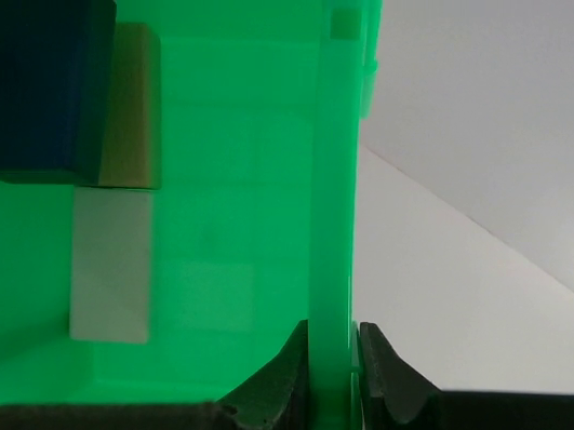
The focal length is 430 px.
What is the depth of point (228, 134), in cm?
19.7
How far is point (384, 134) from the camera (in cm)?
54.5
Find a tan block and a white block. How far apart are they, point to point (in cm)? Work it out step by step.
Tan block: pixel (133, 108), depth: about 18.3 cm
White block: pixel (111, 265), depth: about 19.3 cm
Difference in the image plane: about 7.0 cm
Depth difference = 19.3 - 18.3 = 1.0 cm
Distance = sqrt(difference in the image plane^2 + depth difference^2) = sqrt(7.0^2 + 1.0^2) = 7.1 cm
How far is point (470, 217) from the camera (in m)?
0.631
